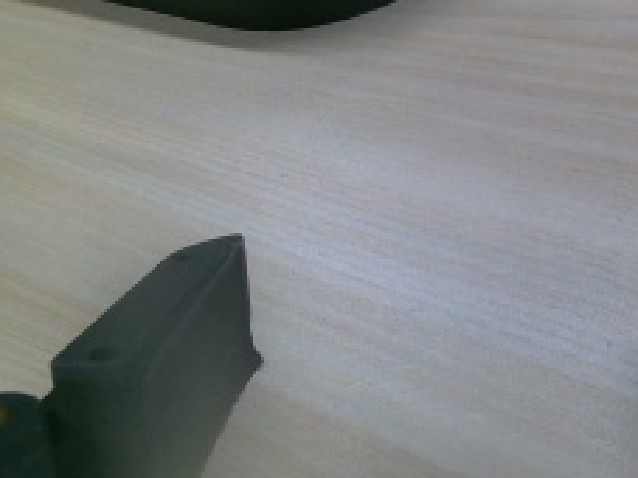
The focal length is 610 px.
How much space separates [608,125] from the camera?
14.0 centimetres

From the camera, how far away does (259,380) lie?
14.8cm

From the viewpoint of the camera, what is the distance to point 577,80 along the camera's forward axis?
14.7 cm

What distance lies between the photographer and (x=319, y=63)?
181mm

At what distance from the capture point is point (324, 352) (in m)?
0.145

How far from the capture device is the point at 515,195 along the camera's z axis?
0.142m

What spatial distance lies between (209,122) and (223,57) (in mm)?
24

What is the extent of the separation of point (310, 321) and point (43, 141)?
0.114m

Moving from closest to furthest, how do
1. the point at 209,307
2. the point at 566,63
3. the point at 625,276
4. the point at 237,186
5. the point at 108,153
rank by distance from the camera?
1. the point at 209,307
2. the point at 625,276
3. the point at 566,63
4. the point at 237,186
5. the point at 108,153

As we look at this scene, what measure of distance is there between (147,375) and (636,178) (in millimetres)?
115

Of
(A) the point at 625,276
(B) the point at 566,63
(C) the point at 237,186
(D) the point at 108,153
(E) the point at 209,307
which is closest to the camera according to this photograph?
(E) the point at 209,307

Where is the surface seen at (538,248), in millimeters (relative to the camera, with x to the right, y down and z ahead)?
(51, 2, 135)

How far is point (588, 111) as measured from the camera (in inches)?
5.63

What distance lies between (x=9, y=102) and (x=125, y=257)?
0.272ft

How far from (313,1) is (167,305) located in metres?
0.124

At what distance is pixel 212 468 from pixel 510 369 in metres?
0.071

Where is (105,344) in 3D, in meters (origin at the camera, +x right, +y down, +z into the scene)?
(-0.024, 0.012, 0.074)

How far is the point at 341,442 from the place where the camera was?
0.135 metres

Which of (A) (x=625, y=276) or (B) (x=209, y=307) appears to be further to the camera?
(A) (x=625, y=276)

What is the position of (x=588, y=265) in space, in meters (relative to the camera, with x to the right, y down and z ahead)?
(0.060, 0.006, 0.129)

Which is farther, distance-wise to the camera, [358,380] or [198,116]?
[198,116]

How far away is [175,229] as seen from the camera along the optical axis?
0.575 feet

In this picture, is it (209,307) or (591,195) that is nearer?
(209,307)
